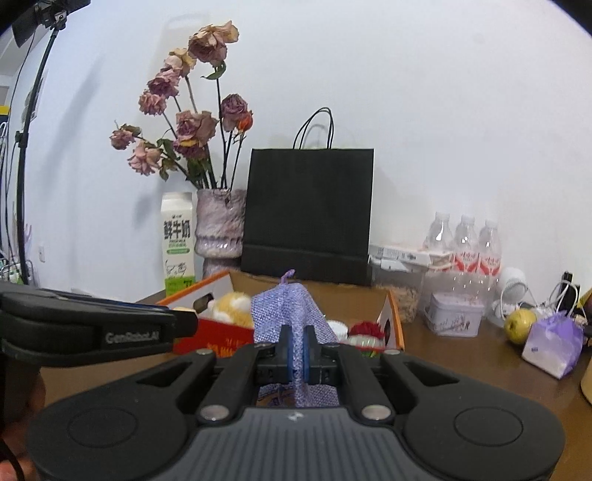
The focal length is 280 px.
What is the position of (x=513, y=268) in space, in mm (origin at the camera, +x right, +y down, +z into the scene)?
(483, 4, 475)

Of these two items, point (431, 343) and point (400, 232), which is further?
point (400, 232)

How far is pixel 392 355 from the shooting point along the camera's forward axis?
86mm

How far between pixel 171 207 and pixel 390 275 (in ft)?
1.52

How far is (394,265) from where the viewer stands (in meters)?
0.47

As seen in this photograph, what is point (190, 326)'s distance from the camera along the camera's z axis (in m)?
0.16

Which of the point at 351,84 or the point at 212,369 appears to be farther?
the point at 351,84

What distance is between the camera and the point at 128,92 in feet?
2.22

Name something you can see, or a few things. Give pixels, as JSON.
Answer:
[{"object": "lilac pouch", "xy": [292, 314]}]

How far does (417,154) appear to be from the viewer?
1.719ft

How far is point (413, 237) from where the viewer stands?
22.24 inches

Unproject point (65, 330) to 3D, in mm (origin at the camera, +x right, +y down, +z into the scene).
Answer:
(-89, 24, 75)

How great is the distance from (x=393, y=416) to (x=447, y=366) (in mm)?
375

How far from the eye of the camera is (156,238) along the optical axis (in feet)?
2.44

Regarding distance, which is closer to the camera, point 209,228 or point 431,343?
point 431,343

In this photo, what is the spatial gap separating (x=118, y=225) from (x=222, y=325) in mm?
728

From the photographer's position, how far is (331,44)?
0.51 meters

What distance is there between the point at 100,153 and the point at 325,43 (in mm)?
843
